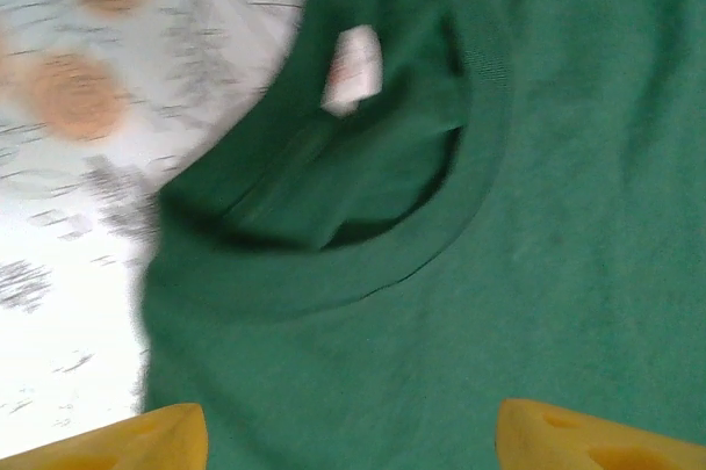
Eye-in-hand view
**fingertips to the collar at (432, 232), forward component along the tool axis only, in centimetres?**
The forward distance from the fingertips along the gripper's axis to the collar at (432, 232) is 13.2 cm.

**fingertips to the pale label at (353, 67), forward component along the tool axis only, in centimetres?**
The forward distance from the fingertips along the gripper's axis to the pale label at (353, 67) is 12.9 cm.

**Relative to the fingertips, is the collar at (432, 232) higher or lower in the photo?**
The collar at (432, 232) is higher in the photo.

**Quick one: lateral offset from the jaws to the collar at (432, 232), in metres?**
Taken left-right from the claw, the collar at (432, 232) is located 0.041 m right.

